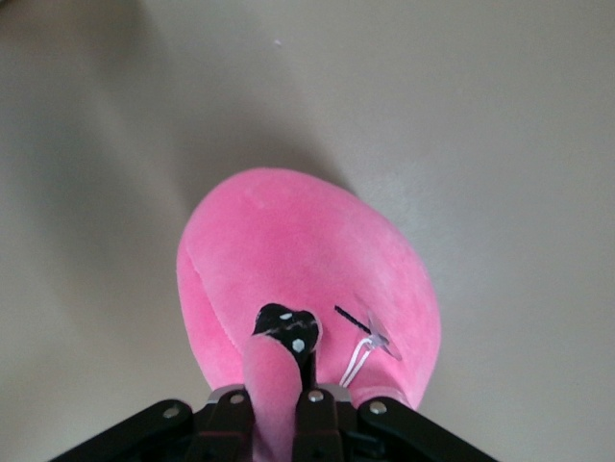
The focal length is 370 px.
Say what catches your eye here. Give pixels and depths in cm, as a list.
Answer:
- toy (288,249): 19.8 cm

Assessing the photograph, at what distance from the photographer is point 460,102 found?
34.4cm

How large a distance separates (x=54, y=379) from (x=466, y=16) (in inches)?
22.38

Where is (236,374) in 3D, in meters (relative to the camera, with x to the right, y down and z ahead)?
(-0.037, 0.073, 0.190)

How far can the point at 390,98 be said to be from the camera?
0.346 metres

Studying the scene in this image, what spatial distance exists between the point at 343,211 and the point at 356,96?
0.151 meters

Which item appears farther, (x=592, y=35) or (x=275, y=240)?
(x=592, y=35)

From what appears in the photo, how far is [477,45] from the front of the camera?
33.4cm

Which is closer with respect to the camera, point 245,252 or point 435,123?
point 245,252

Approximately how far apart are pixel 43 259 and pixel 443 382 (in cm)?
44.6

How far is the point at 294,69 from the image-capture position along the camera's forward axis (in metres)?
0.346

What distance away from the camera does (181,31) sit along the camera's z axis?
34.5 cm

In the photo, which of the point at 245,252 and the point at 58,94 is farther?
the point at 58,94

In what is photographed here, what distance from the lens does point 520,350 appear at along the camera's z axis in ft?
1.259

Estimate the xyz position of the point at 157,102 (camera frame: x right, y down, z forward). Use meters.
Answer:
(-0.148, -0.126, 0.358)

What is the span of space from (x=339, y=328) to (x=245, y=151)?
0.831ft

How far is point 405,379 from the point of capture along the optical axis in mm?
139

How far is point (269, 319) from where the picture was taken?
0.132 meters
